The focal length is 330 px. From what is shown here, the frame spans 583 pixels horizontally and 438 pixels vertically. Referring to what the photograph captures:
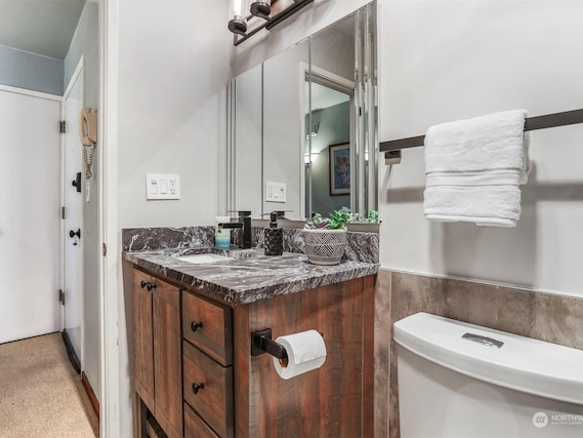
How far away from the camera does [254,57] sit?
5.36 feet

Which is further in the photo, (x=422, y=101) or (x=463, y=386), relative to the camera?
(x=422, y=101)

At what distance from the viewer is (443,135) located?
0.83 metres

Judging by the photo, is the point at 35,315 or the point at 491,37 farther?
the point at 35,315

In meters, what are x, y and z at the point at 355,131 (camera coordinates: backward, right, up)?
(-1.17, 0.22, 0.31)

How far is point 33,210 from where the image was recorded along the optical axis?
106 inches

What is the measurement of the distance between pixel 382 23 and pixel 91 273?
76.9 inches

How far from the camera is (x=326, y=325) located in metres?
0.91

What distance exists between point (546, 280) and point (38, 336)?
3.46m

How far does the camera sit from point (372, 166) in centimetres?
112

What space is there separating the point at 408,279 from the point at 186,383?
0.72 metres

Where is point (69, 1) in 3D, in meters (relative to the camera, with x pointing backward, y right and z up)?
(-2.02, -1.40, 1.37)

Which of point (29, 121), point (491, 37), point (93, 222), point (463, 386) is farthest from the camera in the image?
point (29, 121)

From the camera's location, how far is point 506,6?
83cm

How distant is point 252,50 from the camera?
1.64 meters

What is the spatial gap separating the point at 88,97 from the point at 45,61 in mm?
1343

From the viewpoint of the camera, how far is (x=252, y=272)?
0.94m

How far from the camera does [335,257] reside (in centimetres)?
104

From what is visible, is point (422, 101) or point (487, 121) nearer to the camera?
point (487, 121)

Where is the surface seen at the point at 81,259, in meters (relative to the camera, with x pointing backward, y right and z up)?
(-2.13, -1.40, -0.27)

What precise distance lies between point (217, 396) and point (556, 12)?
1197 mm

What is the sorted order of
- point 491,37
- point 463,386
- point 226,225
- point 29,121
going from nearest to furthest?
point 463,386
point 491,37
point 226,225
point 29,121

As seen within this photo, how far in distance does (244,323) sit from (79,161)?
2.24 m
